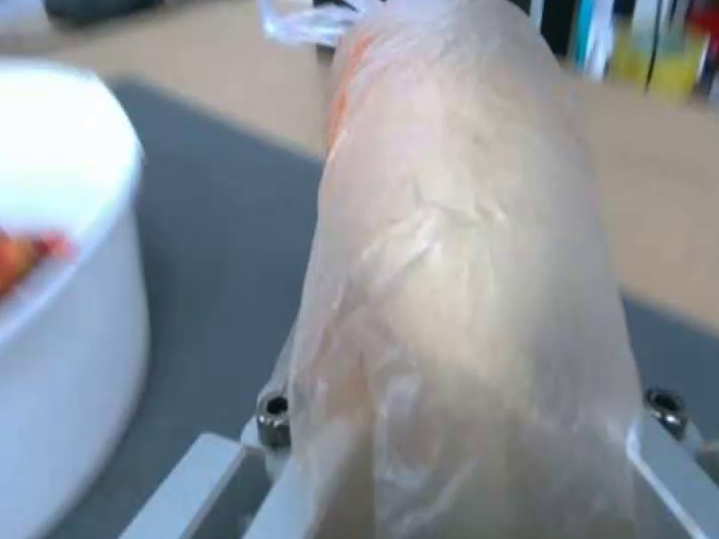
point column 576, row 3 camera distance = 63.6 cm
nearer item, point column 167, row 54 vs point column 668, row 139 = point column 668, row 139
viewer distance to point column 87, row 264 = 19.7 cm
